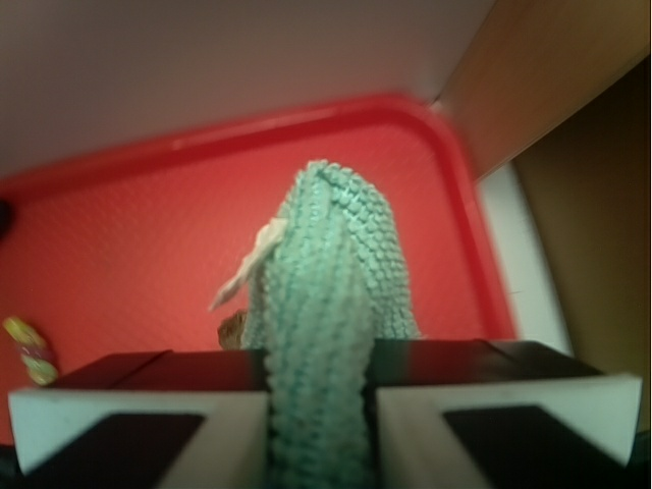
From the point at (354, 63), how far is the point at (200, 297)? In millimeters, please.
179 mm
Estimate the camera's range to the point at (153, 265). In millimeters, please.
223 mm
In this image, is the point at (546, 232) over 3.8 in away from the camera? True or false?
true
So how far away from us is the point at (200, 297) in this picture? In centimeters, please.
22.0 cm
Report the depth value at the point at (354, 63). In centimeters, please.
20.5 cm
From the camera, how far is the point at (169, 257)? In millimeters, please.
224 mm
